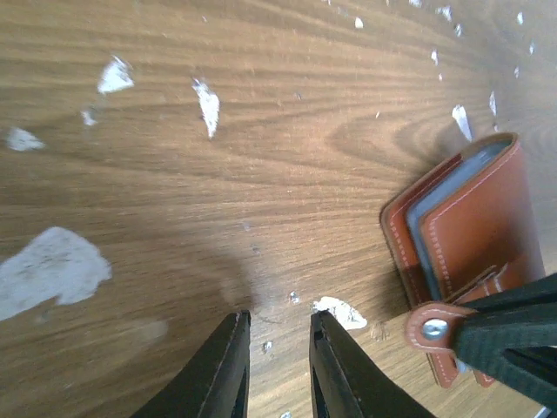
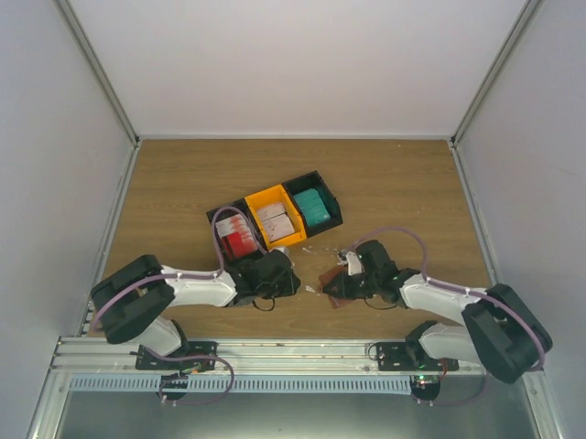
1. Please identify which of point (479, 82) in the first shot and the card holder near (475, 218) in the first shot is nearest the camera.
The card holder near (475, 218) in the first shot.
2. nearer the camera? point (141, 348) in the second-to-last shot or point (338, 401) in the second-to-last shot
Point (338, 401) in the second-to-last shot.
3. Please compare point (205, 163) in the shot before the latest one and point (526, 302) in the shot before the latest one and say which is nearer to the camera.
Point (205, 163) in the shot before the latest one.
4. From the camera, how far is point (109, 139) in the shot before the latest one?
Around 0.082 m.
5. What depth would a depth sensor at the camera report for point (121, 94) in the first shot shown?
Around 0.083 m.
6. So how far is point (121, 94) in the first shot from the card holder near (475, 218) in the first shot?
Around 0.137 m.
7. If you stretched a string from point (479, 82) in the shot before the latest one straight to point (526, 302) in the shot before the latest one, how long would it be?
Around 0.116 m.
